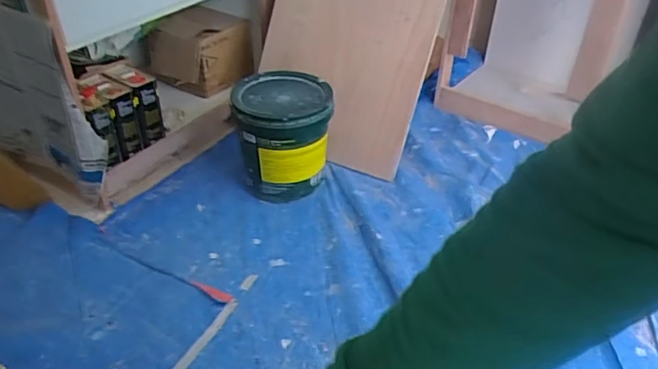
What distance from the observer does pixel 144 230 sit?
156.7cm

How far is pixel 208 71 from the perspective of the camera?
2071 mm

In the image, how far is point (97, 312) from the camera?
1342 mm

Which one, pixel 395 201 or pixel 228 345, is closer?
pixel 228 345

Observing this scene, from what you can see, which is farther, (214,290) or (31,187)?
(31,187)

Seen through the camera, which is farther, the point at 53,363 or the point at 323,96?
the point at 323,96

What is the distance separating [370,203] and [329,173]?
195 millimetres

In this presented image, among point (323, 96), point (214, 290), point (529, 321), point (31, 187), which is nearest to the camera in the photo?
point (529, 321)

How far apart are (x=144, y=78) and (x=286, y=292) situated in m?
0.819

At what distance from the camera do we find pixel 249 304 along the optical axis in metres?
1.373

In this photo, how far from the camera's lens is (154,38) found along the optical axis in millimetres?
1988

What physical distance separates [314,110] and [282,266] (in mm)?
437

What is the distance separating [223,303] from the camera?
53.67 inches

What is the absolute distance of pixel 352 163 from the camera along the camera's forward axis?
1.844 m

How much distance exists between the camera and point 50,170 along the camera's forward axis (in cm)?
178.2

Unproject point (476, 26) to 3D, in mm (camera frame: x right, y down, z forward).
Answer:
(551, -589, 2032)

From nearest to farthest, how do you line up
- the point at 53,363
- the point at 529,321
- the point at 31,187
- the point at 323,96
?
the point at 529,321, the point at 53,363, the point at 323,96, the point at 31,187

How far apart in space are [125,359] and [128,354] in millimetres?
12

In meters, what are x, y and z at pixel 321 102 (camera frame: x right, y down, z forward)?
(-0.021, -0.229, 1.525)

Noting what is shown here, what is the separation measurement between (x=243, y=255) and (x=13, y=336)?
58.0 cm

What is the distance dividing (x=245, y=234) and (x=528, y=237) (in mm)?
1331

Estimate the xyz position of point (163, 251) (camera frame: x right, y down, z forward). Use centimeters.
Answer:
(-46.5, 18.9, 151.5)

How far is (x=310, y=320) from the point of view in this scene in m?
1.314
